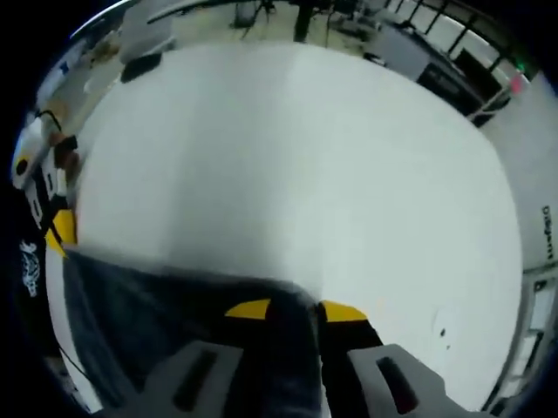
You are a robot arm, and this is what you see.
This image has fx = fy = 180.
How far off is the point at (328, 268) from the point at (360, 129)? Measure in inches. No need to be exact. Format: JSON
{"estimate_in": 6}
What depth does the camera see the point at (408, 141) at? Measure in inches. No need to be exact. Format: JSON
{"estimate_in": 8}
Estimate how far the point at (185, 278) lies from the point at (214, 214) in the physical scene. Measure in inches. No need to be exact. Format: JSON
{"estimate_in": 2}
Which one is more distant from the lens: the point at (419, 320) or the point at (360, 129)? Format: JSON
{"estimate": "point at (360, 129)"}
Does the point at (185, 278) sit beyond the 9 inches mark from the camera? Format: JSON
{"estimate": false}
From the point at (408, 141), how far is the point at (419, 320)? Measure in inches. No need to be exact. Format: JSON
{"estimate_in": 9}
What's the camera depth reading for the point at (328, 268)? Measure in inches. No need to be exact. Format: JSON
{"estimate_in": 5}
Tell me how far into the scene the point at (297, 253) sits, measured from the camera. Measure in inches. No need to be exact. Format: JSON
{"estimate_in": 5}
